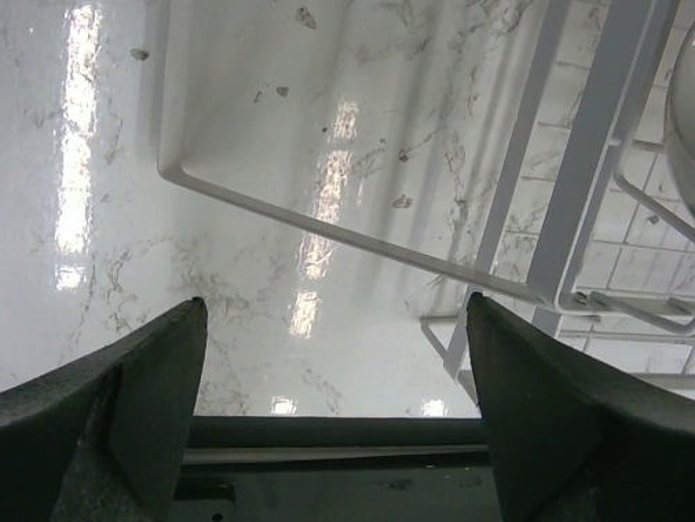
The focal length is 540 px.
Query: What distance separates pixel [13, 333] from the camera?
Result: Close to 0.258 m.
Query: Depth-wise, which is further back, pixel [424, 138] or pixel [58, 378]?
Result: The farther one is pixel [424, 138].
Query: Compute the depth of pixel [523, 311] in camera coordinates.
Result: 0.338 m from the camera.
Query: what's the real distance pixel [366, 364] to pixel [424, 138]
Result: 0.136 m
